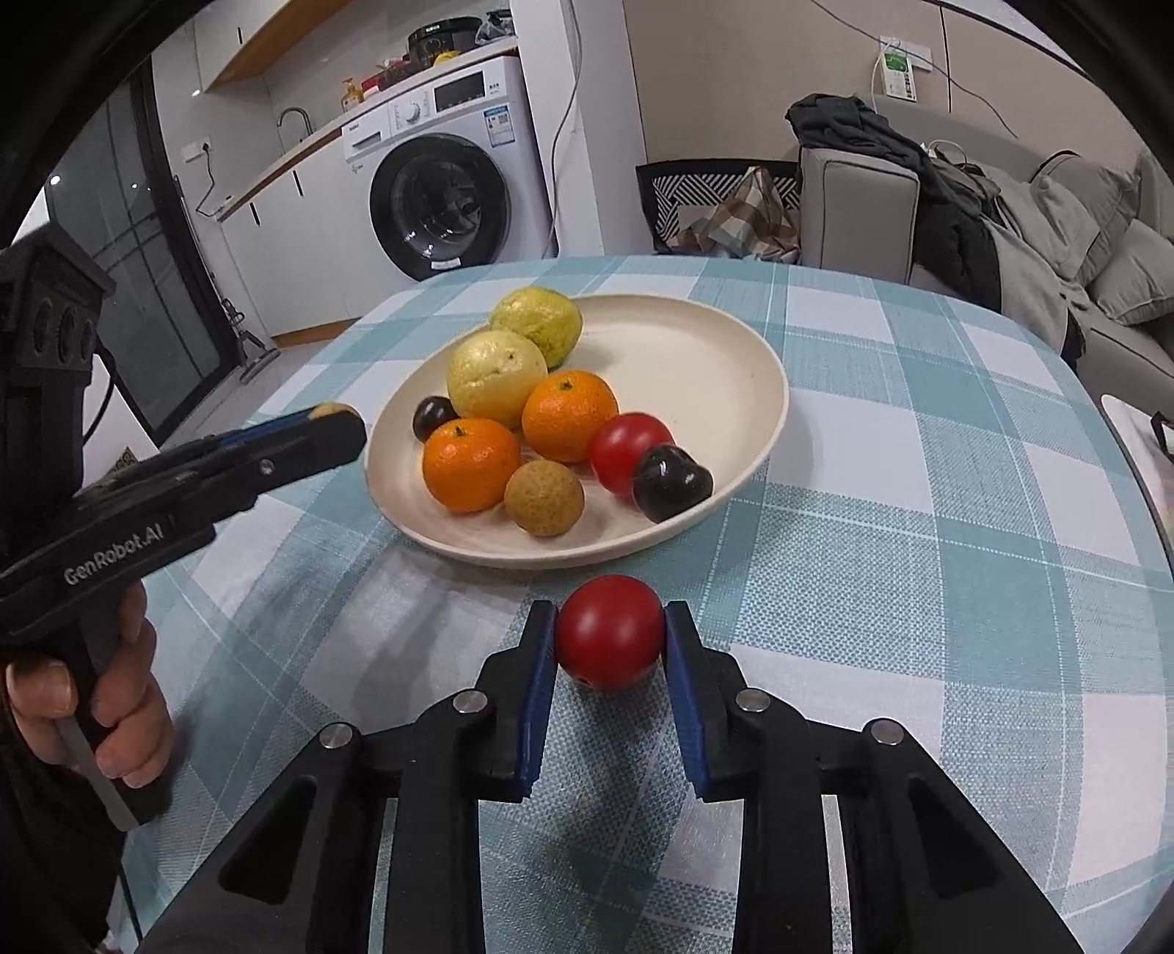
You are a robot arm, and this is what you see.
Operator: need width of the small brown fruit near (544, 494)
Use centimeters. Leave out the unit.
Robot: 2.9
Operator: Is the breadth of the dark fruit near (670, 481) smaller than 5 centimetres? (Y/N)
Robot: Y.
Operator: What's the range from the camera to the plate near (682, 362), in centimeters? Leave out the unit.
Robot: 23.1
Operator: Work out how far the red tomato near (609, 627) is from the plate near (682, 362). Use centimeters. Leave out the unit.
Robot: 16.7
